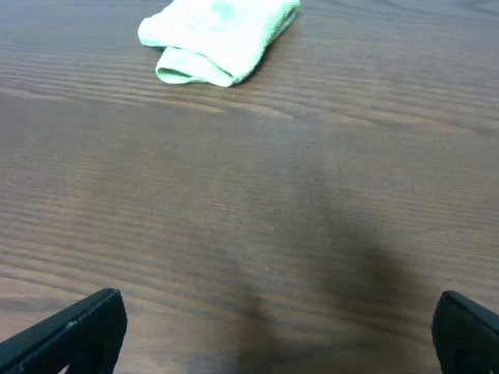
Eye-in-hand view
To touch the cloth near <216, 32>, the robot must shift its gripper 0.060 m left, 0.063 m up and 0.302 m forward.
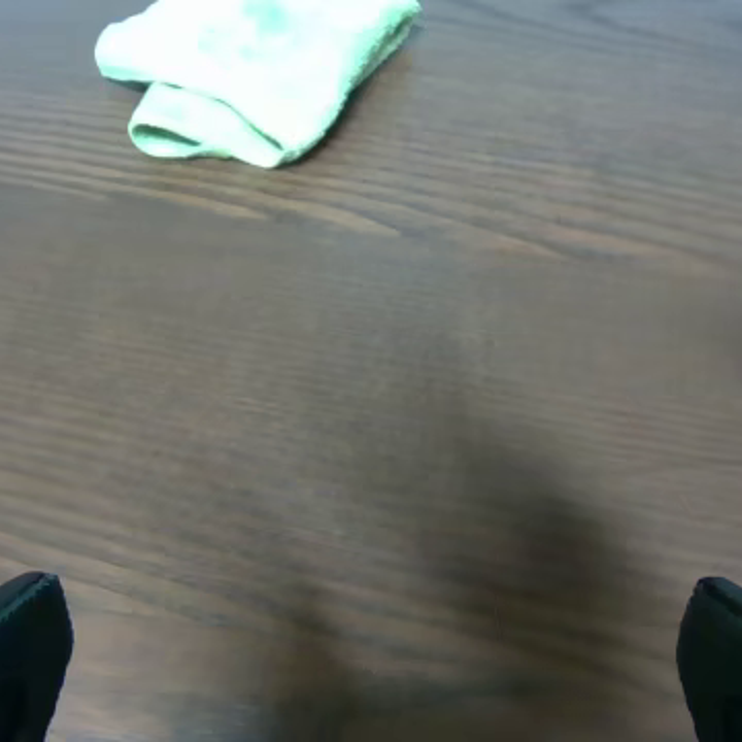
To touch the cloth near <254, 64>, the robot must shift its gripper 0.057 m left, 0.063 m up and 0.298 m forward.
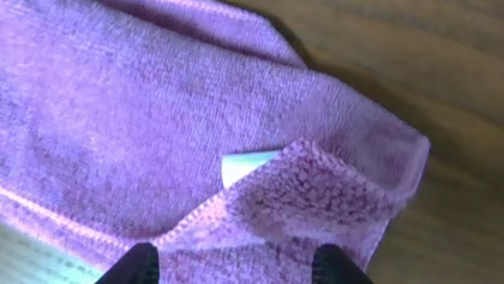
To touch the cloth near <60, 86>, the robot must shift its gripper 0.071 m left, 0.003 m up and 0.101 m forward.
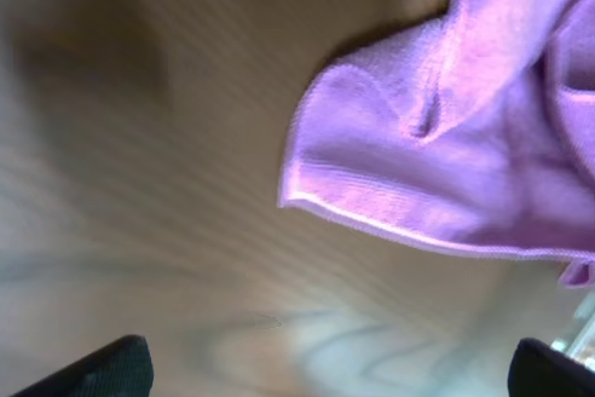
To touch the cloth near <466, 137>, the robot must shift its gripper 0.089 m right, 0.009 m up and 0.174 m forward.
